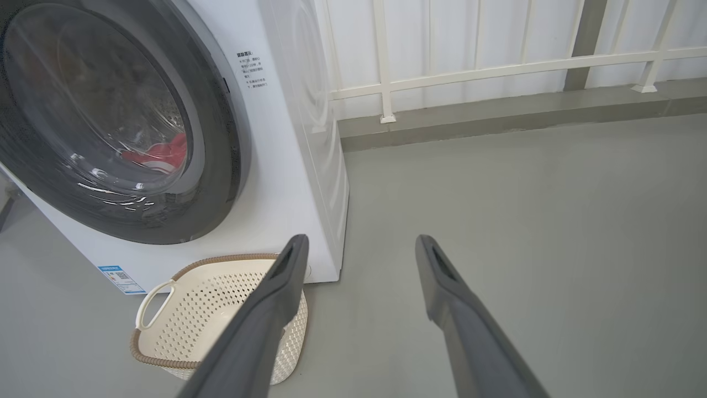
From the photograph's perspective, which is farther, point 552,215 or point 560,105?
point 560,105

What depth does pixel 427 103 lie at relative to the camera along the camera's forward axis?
141.6 centimetres

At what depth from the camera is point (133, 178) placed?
1.772 feet

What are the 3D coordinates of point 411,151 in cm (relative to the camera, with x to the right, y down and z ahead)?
(26.6, -30.9, 119.9)

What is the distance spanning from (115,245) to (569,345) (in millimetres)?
968

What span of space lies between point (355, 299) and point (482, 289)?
0.937 ft

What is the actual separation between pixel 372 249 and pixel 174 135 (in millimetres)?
533

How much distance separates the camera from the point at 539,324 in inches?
20.36

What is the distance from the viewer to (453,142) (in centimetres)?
120.1

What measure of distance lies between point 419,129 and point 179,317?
1128mm

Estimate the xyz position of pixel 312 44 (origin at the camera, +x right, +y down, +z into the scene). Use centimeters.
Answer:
(-9.0, -41.2, 62.5)

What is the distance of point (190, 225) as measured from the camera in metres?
0.498

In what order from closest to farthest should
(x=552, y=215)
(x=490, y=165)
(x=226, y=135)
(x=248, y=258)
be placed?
(x=226, y=135) → (x=248, y=258) → (x=552, y=215) → (x=490, y=165)

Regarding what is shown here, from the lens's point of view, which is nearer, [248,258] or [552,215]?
[248,258]

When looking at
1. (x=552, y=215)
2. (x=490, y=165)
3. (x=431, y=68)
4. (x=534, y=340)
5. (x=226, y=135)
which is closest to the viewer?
(x=226, y=135)

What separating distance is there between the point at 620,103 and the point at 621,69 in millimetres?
282

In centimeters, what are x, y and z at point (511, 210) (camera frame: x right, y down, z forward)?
(46.9, -3.2, 78.6)

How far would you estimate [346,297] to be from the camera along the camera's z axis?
648mm

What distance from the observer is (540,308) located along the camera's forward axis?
0.543m

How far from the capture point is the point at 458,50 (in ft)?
3.966

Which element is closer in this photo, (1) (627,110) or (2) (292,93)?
(2) (292,93)

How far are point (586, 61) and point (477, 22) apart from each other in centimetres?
52.5

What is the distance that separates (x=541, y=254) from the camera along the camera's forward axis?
0.645m
